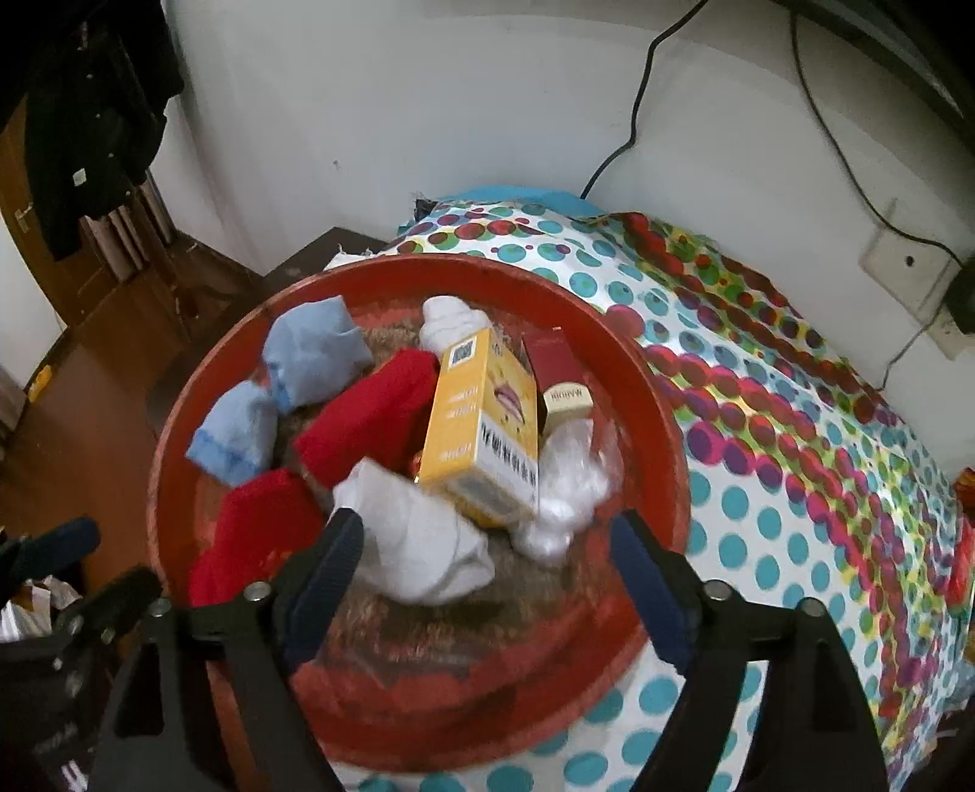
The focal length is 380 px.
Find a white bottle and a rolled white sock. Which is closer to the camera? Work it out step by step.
White bottle: at (451, 320), depth ≈ 23.1 cm
Rolled white sock: at (415, 537), depth ≈ 13.9 cm
Compare the depths: 13.9 < 23.1
Closer to the camera: rolled white sock
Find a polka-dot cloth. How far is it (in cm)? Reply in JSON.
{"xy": [793, 463], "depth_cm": 21.8}
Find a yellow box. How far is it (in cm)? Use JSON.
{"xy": [482, 427], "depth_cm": 14.9}
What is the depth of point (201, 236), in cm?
128.5
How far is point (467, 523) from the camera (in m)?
0.162
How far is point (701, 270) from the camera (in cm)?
31.9
